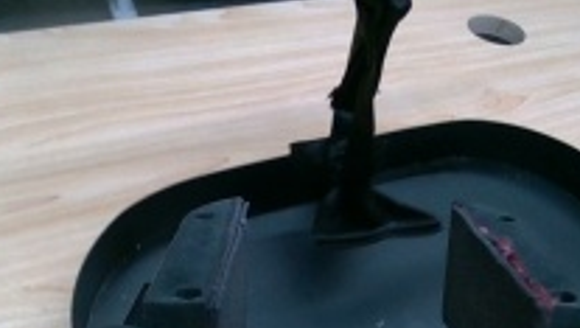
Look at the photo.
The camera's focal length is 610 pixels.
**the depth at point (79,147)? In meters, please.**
Roughly 0.36 m.

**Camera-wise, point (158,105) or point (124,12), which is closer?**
Point (158,105).

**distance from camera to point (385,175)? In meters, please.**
Roughly 0.36 m.

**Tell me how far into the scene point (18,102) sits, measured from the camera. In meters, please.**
Roughly 0.38 m.

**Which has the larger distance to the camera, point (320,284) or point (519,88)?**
Point (519,88).

